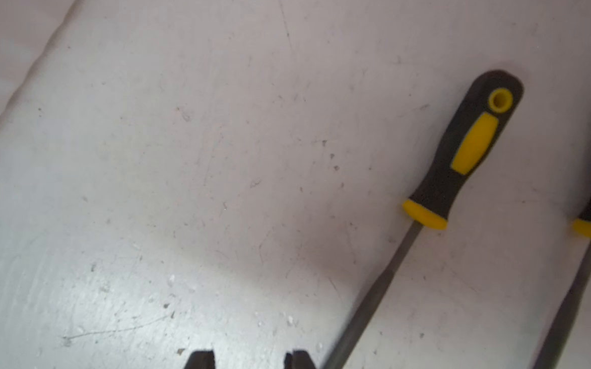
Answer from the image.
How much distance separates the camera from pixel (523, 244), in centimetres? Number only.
15.5

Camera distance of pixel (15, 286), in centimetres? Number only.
14.8

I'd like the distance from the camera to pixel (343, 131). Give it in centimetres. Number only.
15.0

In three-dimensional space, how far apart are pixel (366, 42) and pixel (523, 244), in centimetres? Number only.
10.4

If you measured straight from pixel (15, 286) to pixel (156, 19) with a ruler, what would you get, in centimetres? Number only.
13.6

